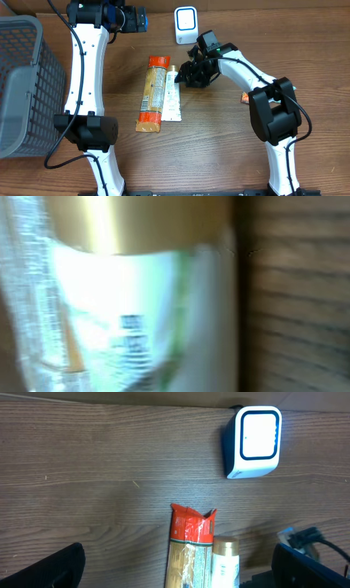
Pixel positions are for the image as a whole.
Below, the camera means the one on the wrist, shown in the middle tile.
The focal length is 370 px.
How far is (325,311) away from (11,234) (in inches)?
3.92

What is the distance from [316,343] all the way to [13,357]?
0.831 ft

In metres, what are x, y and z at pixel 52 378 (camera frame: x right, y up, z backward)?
(-0.049, -0.034, -0.149)

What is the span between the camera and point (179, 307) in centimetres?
9.3

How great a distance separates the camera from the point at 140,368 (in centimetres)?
10.0

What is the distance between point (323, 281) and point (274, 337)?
0.083 ft

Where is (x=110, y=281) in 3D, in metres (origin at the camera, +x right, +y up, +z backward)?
(-0.015, 0.003, -0.091)

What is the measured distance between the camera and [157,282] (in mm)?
88

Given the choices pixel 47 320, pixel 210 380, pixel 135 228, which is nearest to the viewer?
pixel 135 228

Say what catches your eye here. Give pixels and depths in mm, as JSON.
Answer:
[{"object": "tube", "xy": [155, 362], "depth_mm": 99}]

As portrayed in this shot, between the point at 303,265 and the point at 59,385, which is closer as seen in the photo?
the point at 303,265

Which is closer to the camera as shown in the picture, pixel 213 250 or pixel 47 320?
pixel 213 250

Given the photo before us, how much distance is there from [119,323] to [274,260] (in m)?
0.048

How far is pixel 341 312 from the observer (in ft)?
0.321

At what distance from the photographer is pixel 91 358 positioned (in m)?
0.109

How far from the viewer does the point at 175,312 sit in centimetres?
9.3

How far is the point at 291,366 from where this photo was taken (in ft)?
0.375

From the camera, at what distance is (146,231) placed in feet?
0.276
